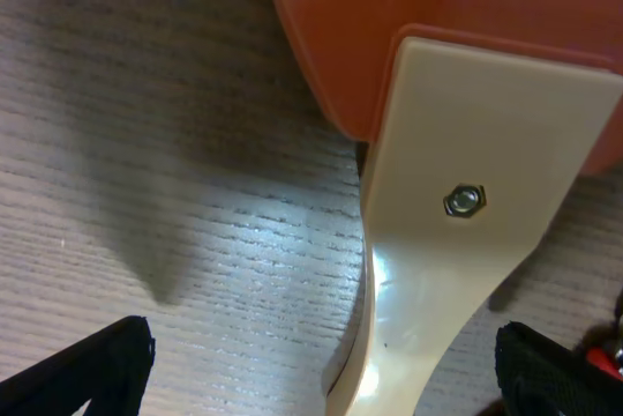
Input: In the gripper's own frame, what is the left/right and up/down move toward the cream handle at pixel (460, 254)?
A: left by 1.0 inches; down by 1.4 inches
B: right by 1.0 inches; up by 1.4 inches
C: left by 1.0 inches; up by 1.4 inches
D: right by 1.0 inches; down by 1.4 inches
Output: B
